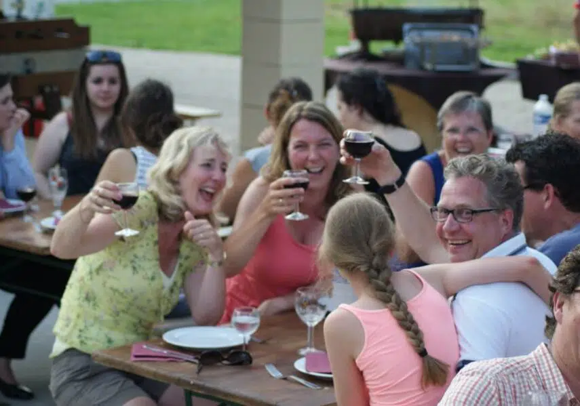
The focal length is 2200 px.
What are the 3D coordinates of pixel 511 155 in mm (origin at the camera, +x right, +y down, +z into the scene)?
(771, -165, 7656)

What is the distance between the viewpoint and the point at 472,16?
75.7 feet

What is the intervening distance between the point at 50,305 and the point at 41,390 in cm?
45

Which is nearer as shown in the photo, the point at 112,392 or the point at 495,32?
the point at 112,392

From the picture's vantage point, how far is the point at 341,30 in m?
53.2

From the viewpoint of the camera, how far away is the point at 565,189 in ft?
24.4

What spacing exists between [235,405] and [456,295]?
2.77ft

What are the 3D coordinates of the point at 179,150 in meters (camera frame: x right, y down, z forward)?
(-0.42, -0.20, 8.39)

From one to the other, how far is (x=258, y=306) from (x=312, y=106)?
868 mm

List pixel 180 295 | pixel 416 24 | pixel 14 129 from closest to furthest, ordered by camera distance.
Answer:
pixel 180 295 < pixel 14 129 < pixel 416 24

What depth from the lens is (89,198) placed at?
7910 mm

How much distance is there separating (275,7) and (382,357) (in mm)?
13388

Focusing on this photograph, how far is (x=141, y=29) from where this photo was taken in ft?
187

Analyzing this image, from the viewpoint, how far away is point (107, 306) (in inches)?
321

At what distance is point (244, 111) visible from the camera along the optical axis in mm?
20000

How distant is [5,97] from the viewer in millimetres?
11516

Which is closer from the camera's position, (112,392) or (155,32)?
(112,392)

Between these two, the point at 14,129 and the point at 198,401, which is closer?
the point at 198,401

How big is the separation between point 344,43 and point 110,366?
40045 mm

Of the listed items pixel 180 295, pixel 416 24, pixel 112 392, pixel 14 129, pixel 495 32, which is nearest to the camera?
pixel 112 392

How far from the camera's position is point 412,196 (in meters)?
7.81

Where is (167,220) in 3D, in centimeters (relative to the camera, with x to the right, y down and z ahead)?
(-46, 7, 830)

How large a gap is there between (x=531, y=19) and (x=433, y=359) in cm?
4984
